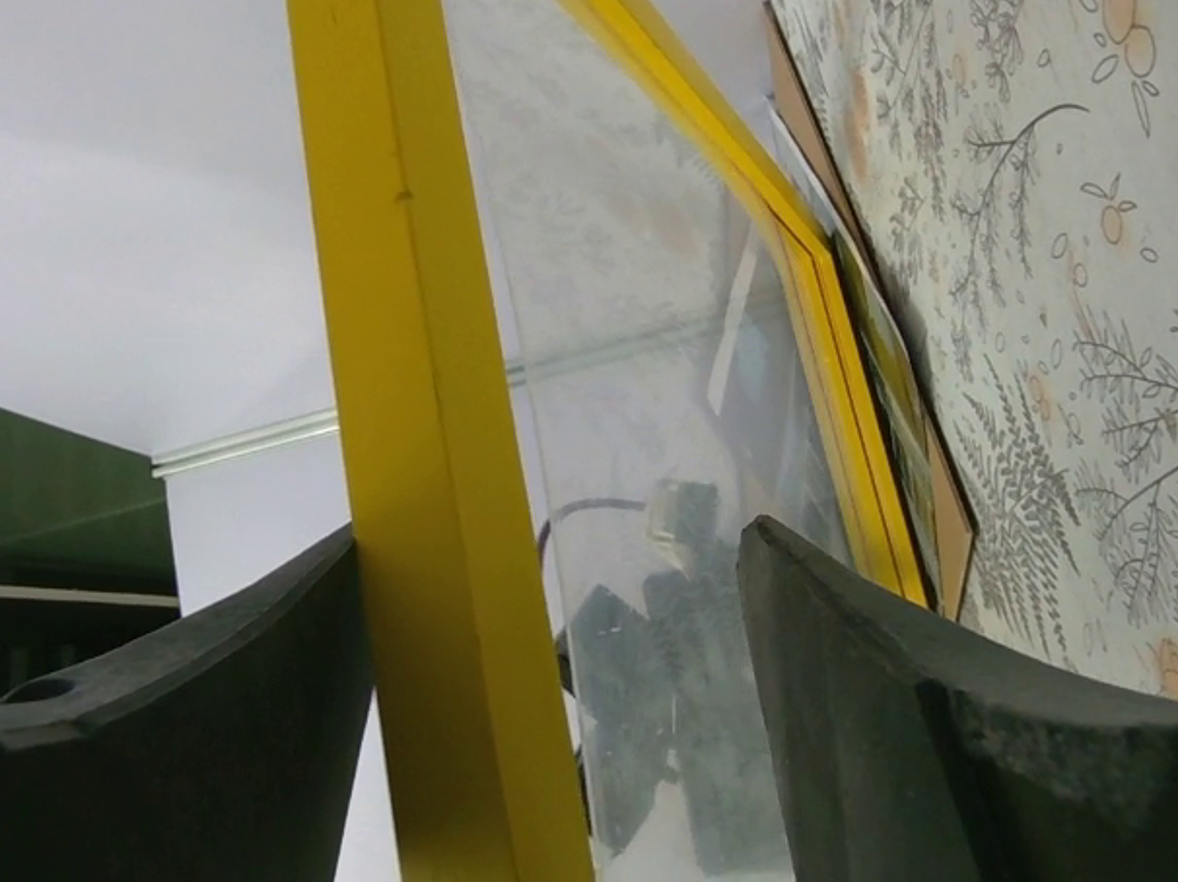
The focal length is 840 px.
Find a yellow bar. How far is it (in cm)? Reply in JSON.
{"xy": [483, 770], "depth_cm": 10.7}
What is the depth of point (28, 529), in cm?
197.6
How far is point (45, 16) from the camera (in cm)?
47.3
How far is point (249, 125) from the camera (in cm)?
59.3
